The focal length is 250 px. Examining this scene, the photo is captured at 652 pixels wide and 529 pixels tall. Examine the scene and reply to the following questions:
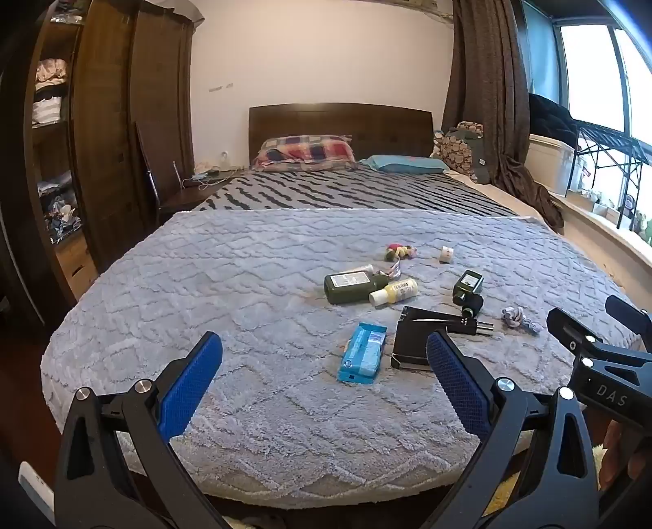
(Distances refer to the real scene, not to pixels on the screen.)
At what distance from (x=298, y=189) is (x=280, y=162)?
1.545 feet

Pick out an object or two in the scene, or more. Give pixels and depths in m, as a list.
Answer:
- fluffy grey blanket (244, 285): 0.429 m
- flat blue packet (362, 352): 0.282 m
- crumpled grey scrunchie (520, 318): 0.299 m
- small white jar (447, 254): 0.483 m
- black tube (452, 321): 0.320 m
- small yellow bottle (393, 291): 0.385 m

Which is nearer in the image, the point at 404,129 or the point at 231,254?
the point at 231,254

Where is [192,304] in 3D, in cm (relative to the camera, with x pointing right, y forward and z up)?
(-22.4, 37.5, -7.0)

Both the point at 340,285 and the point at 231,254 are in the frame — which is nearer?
the point at 340,285

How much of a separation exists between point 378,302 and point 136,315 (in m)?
0.410

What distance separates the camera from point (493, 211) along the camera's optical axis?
905mm

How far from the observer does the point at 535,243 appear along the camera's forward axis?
601 mm

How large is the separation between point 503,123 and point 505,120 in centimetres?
3.0

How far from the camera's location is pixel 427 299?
395 millimetres

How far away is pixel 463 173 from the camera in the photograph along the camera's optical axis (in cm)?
152.9

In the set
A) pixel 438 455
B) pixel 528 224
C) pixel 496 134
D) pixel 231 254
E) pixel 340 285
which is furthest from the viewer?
pixel 496 134

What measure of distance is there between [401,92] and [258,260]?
6.276ft

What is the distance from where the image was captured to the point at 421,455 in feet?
0.622

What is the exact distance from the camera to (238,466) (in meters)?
0.177

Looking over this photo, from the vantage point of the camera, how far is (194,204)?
1252 millimetres

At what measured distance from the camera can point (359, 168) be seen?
155.5cm

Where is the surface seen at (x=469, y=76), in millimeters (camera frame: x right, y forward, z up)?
(1113, 1309, 1452)
